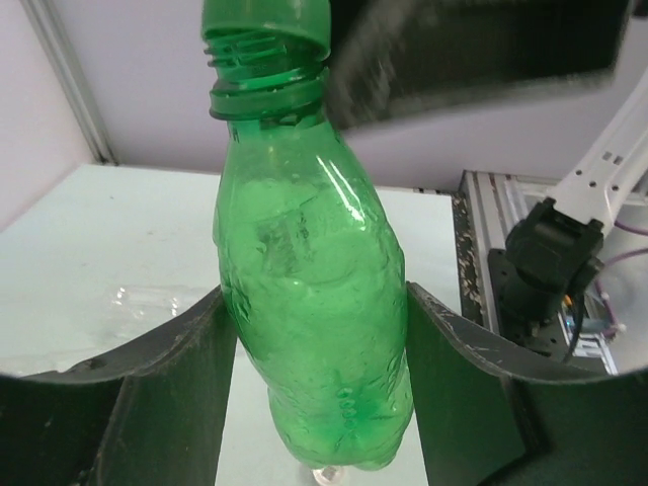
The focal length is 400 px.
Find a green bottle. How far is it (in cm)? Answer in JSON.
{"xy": [311, 255], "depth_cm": 10.9}
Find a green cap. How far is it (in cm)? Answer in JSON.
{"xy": [305, 19], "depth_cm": 9.0}
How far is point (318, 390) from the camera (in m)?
0.13
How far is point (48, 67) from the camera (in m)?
0.68
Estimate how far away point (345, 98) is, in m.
0.09
